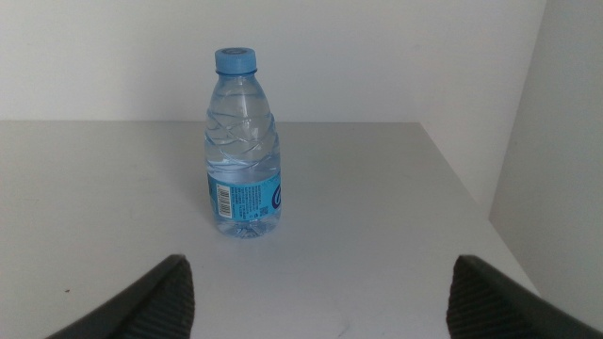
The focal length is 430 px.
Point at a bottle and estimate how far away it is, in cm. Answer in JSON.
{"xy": [241, 137], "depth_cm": 35.0}
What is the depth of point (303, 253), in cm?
39.4
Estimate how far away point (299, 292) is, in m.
0.352
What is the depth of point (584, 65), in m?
0.519
